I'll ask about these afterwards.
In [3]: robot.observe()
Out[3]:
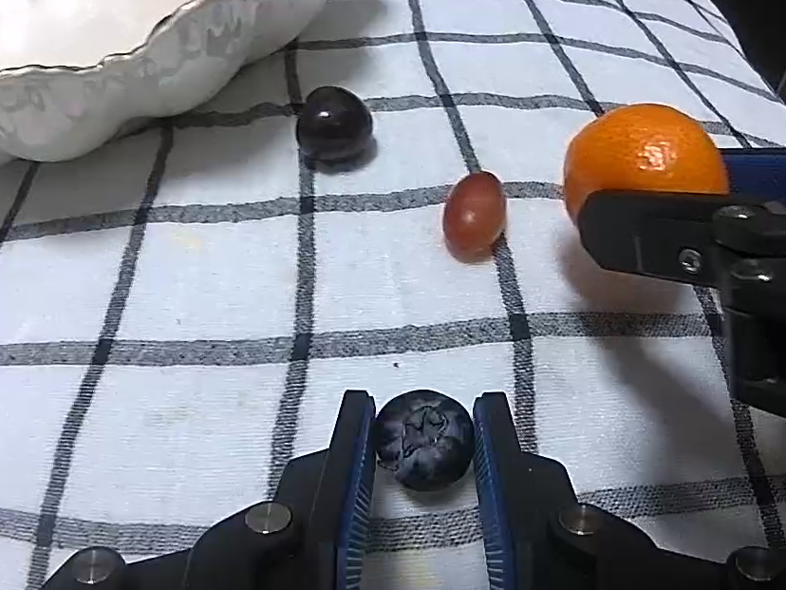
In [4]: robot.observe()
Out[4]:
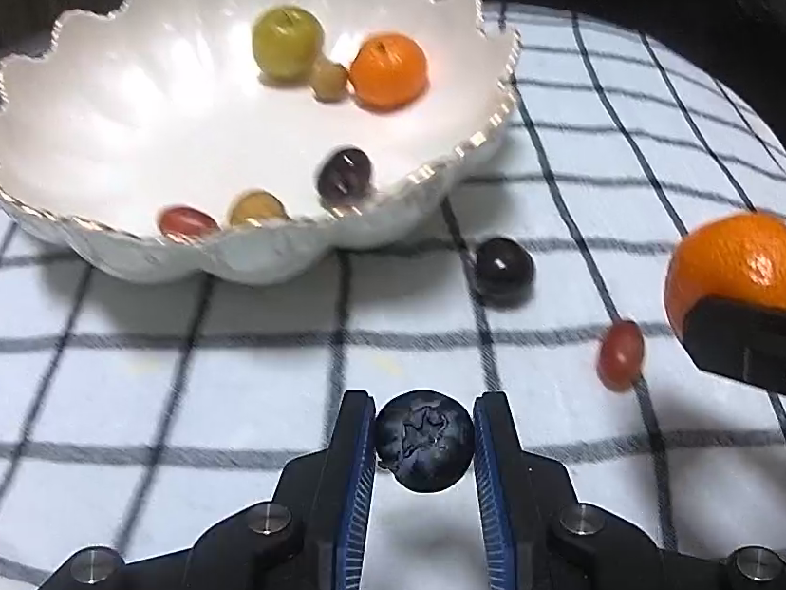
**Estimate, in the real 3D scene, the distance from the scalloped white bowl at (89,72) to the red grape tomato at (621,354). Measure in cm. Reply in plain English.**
Straight line: 34 cm.

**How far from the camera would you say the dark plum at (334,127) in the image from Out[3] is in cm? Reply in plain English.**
The dark plum at (334,127) in the image from Out[3] sits about 19 cm away.

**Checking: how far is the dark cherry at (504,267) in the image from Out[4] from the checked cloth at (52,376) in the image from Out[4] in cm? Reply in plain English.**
I'd say 20 cm.

